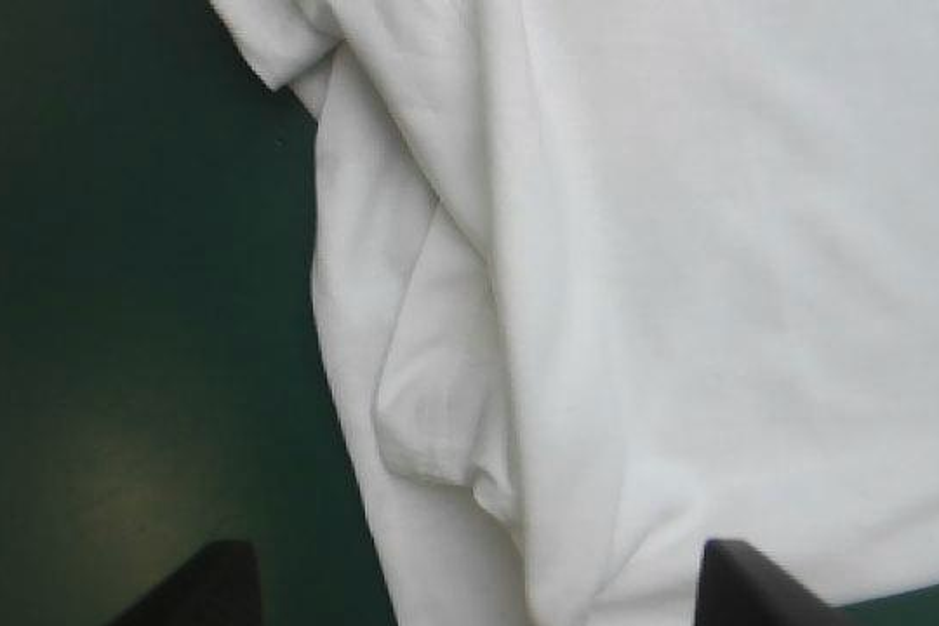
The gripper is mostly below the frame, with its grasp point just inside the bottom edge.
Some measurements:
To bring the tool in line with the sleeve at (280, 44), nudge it left.
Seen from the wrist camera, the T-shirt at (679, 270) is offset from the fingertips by 2.4 in right.
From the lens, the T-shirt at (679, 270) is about 10.4 in away.
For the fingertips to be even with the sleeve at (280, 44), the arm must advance 6.9 in.
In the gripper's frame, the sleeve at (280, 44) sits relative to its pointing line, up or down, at 2.9 in up.
